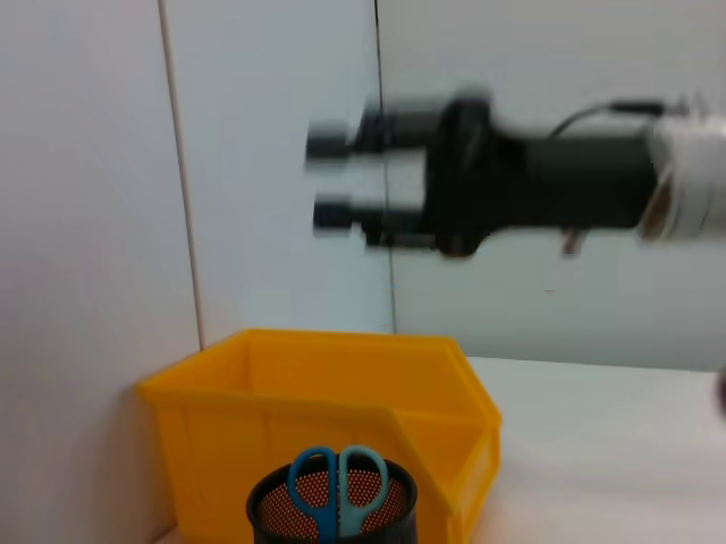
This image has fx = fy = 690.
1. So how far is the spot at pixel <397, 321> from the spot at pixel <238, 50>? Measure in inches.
It's about 18.2 inches.
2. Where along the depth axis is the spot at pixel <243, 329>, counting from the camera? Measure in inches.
About 23.4 inches from the camera.
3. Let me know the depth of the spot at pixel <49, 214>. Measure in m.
0.409 meters from the camera.
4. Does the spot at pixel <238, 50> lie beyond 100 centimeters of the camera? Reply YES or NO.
NO.
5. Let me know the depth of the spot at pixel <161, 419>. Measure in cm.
The spot at pixel <161, 419> sits about 47.3 centimeters away.
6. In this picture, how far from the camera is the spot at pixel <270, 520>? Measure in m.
0.348 meters from the camera.
